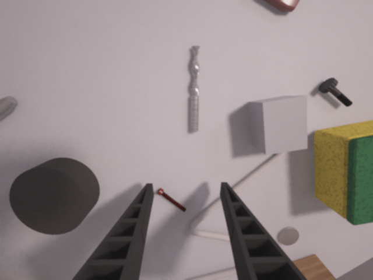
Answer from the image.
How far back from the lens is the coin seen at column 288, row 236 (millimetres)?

roughly 172 mm

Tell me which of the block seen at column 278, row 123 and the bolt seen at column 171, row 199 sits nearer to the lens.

the block

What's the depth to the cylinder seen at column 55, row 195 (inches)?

roughly 5.3 in

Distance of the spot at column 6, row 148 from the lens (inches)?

roughly 5.9 in

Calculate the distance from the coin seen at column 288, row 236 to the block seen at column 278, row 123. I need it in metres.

roughly 0.120 m

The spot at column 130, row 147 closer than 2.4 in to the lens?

no

